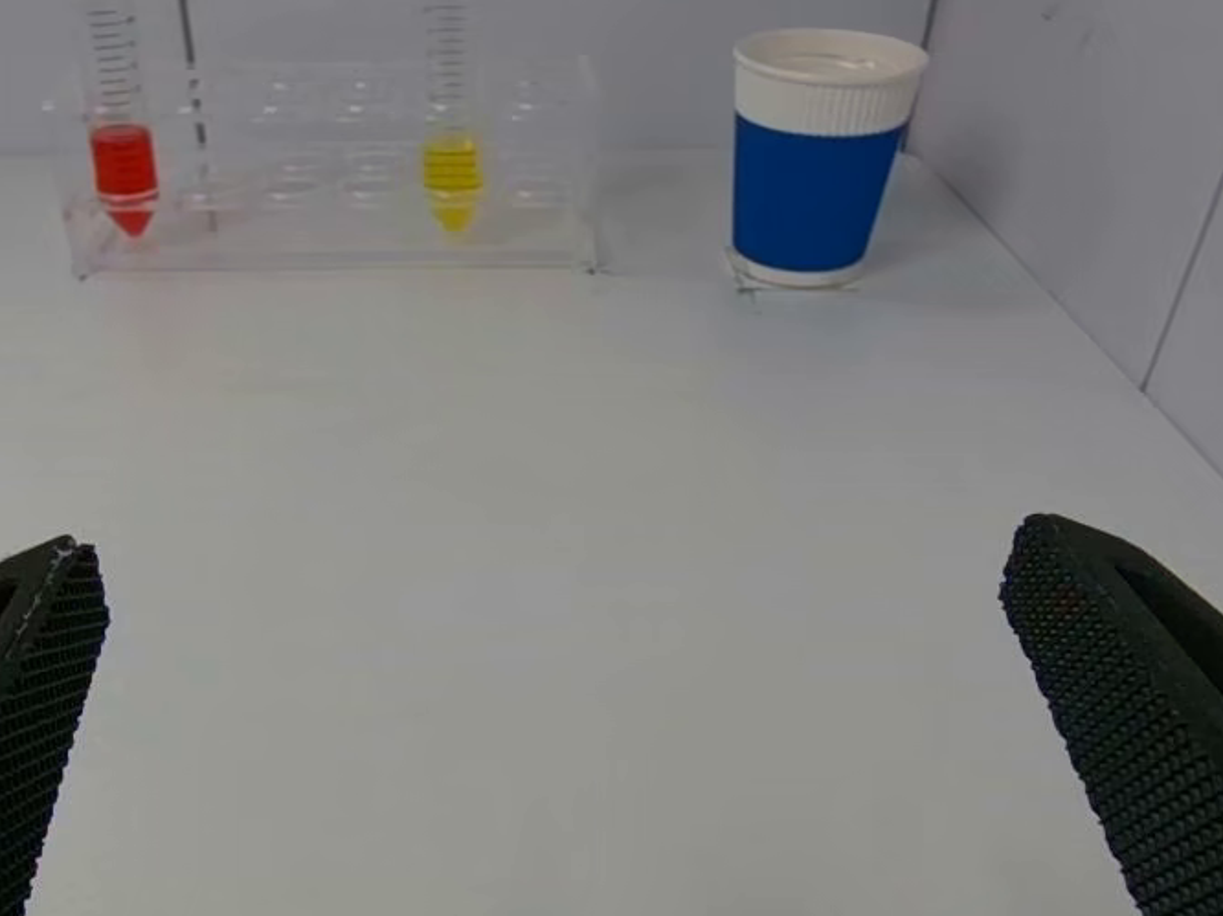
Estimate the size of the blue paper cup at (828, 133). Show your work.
Physical span ≈ 11.1 cm
Edges: (826, 286), (831, 30)
Span in pixels = √((831 − 826)² + (286 − 30)²) = 256 px
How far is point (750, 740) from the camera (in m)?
0.30
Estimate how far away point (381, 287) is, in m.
0.52
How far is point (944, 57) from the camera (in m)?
0.62
